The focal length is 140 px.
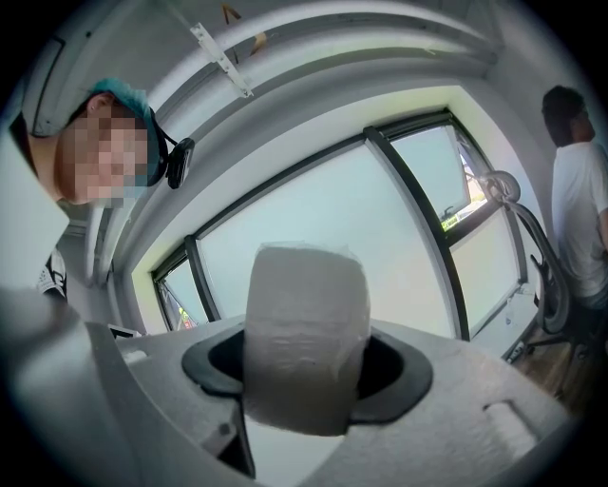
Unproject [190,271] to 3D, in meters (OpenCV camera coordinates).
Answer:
(-1.139, 0.271, 1.196)

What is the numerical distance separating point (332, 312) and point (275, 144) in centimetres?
85.1

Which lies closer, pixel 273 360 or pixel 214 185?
pixel 273 360

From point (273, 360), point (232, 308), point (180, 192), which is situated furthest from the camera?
point (232, 308)

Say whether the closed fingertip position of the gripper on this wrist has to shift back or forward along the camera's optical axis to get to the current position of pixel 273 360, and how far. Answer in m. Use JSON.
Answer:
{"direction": "back", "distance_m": 0.040}

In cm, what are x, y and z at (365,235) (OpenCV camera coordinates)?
(37.9, -5.6, 87.6)

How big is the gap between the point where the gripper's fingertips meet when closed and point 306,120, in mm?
849

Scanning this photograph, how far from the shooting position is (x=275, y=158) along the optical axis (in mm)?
782

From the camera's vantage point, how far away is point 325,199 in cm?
94.4

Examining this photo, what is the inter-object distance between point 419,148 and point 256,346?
146.4 centimetres

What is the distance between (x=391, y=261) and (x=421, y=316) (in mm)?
449

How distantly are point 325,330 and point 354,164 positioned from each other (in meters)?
1.097

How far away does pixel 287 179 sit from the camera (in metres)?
0.966

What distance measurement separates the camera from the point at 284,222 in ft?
3.261

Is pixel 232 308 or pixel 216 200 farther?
pixel 232 308

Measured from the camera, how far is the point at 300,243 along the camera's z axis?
959 millimetres

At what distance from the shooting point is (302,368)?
2.57 inches

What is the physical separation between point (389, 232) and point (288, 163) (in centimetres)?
79.7

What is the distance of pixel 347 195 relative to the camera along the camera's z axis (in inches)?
36.02

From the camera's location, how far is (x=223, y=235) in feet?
3.608

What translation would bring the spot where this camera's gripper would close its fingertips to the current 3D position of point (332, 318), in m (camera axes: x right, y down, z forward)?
(0.021, -0.014, -0.035)

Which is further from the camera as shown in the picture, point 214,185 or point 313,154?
point 313,154

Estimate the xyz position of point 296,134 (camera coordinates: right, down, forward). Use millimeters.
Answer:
(-47, -592, 669)

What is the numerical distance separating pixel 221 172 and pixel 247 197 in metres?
0.295

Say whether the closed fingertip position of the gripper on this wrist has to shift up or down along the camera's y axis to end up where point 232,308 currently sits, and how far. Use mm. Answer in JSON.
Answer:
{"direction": "down", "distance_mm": 471}

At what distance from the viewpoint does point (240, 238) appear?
3.483 feet

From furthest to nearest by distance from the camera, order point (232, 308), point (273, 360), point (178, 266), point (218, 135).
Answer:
point (178, 266) → point (232, 308) → point (218, 135) → point (273, 360)
